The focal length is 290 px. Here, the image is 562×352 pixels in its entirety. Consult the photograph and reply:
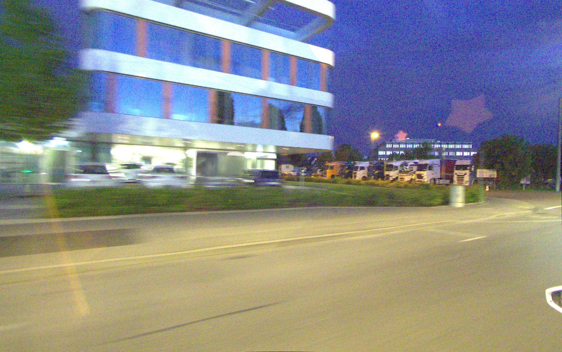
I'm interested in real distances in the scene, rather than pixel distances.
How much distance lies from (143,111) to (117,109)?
143cm

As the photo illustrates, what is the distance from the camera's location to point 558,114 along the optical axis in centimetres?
3483

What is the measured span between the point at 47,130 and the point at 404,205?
15951mm

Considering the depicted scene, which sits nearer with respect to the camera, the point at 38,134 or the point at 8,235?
the point at 8,235

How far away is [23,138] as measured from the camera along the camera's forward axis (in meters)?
11.7

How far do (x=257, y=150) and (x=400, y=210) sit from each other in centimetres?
1736

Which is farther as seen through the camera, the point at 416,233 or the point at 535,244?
the point at 416,233

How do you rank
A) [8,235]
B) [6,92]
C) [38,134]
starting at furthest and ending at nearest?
[38,134] → [6,92] → [8,235]

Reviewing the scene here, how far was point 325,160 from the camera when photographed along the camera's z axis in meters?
72.8

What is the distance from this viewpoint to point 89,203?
9.08m

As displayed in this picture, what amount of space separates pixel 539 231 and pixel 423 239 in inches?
163

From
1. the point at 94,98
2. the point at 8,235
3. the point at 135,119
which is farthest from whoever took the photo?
the point at 135,119

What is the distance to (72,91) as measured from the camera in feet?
39.8

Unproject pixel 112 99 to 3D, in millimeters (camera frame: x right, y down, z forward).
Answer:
(-10213, -4528, 17292)

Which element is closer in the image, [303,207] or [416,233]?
[416,233]

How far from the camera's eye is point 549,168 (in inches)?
1501

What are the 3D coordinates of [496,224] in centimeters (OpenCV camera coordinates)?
(769, 159, 1039)

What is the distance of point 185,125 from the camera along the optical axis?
62.4 ft

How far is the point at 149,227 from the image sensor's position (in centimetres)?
811

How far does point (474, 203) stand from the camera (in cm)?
1675

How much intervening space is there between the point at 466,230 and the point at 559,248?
8.22ft

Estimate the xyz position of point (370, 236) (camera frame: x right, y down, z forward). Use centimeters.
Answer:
(250, 159, 823)

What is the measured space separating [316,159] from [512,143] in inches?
1719
